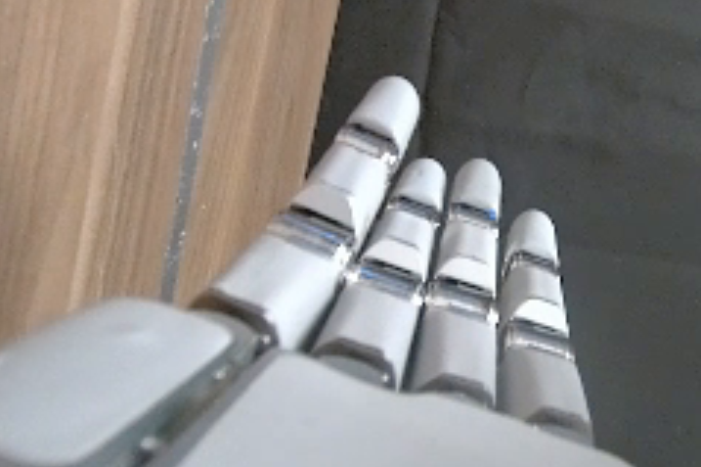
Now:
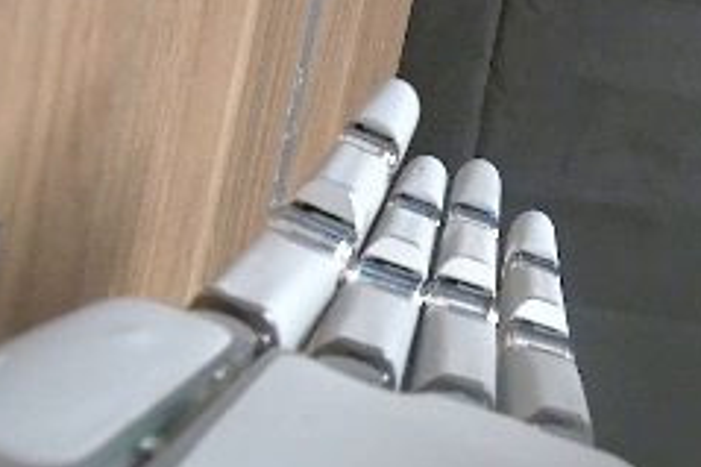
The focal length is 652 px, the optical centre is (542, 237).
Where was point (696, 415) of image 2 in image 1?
[653, 350]
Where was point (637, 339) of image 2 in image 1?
[594, 274]
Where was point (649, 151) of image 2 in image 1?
[607, 81]
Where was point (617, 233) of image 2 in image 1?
[574, 166]
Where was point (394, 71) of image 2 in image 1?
out of view
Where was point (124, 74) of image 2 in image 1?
out of view
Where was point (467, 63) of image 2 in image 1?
out of view
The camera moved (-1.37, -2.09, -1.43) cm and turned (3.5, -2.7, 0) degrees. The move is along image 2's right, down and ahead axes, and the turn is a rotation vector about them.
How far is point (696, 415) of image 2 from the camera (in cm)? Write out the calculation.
Same point in image 1: (653, 350)
Lens distortion: small, but non-square pixels can throw off triangulation
Estimated depth ≈ 68.5 cm
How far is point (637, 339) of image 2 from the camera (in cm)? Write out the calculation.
Same point in image 1: (594, 274)
Lens distortion: small, but non-square pixels can throw off triangulation
Estimated depth ≈ 66.9 cm
